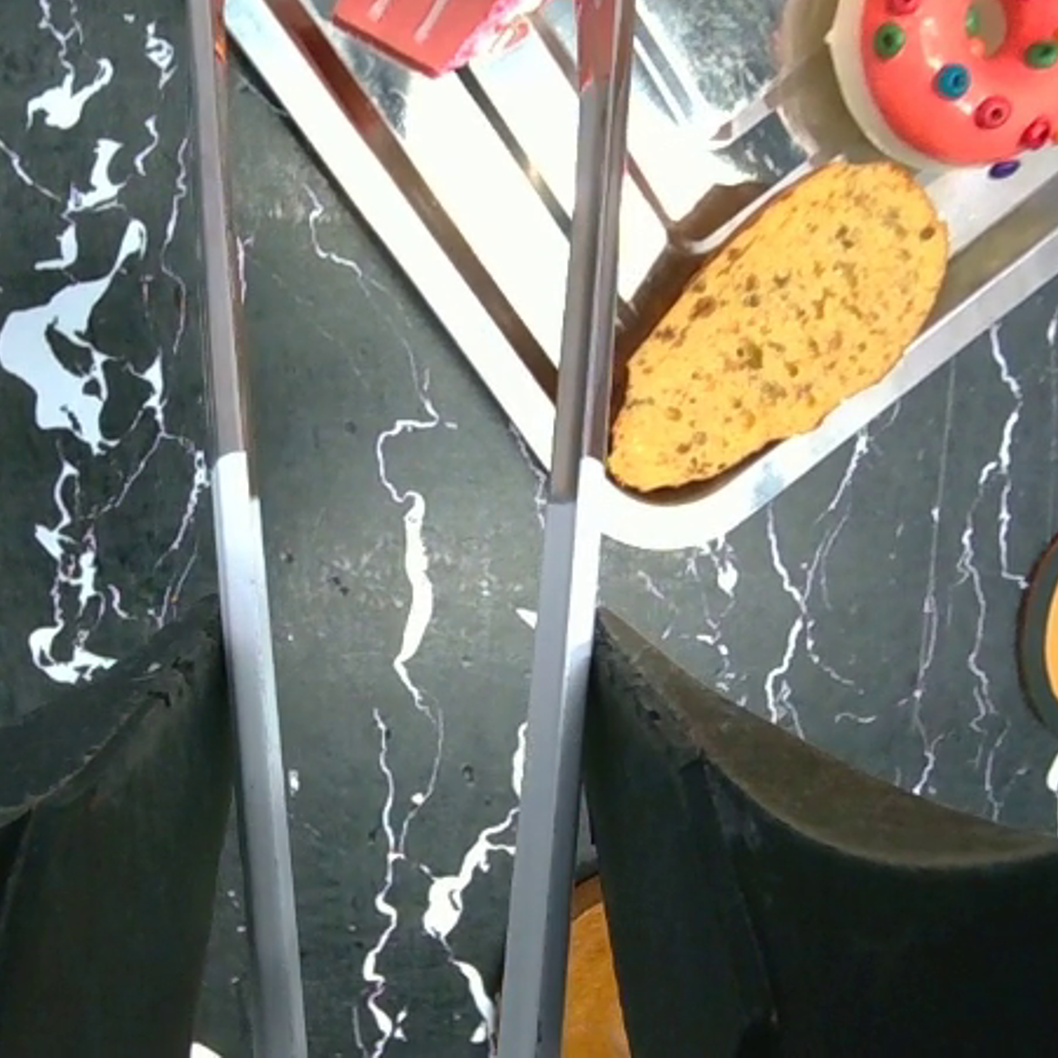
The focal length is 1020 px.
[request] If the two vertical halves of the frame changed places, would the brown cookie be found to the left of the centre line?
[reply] Yes.
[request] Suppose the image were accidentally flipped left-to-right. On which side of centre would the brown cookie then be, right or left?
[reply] Left.
